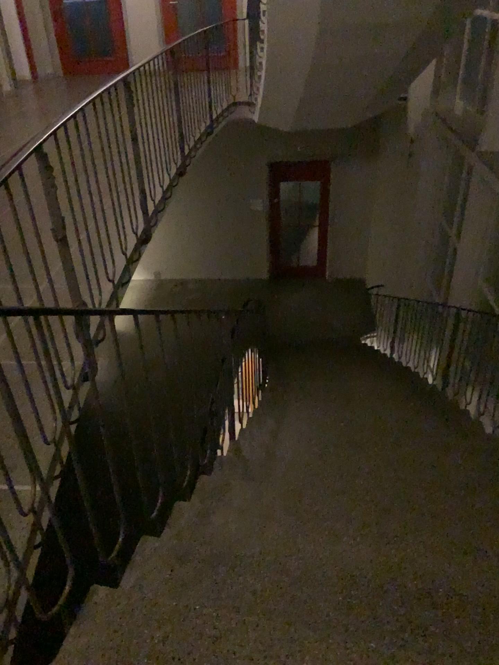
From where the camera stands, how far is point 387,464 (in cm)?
291

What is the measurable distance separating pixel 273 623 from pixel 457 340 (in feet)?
12.6

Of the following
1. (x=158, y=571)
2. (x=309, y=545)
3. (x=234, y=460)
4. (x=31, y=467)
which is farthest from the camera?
(x=234, y=460)

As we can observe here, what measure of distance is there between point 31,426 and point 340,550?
1.15 meters

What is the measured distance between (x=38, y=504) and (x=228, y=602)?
0.58 metres

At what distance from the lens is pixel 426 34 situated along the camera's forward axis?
13.9 feet

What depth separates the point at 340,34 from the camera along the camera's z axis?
4.14 meters

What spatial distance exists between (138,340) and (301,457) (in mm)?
1240

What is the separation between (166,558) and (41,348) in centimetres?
83

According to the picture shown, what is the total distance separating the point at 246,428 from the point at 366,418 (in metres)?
0.93

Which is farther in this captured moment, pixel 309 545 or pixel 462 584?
pixel 309 545

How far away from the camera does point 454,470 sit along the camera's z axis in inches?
113

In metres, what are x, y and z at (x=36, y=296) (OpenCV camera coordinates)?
(-0.62, -0.09, 1.61)

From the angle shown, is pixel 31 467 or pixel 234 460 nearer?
pixel 31 467

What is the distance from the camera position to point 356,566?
5.75 ft

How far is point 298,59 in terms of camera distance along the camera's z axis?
4.56 metres

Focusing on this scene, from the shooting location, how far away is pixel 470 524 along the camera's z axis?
2.18 metres

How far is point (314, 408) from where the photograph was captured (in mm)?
4203

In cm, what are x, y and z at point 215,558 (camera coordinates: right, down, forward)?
(-11, 75, 178)

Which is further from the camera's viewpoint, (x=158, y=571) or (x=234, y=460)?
(x=234, y=460)

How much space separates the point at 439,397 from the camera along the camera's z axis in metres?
4.62

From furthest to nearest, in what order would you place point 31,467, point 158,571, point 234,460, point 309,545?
point 234,460
point 309,545
point 158,571
point 31,467

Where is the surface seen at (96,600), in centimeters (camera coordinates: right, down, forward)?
(-41, 73, 147)
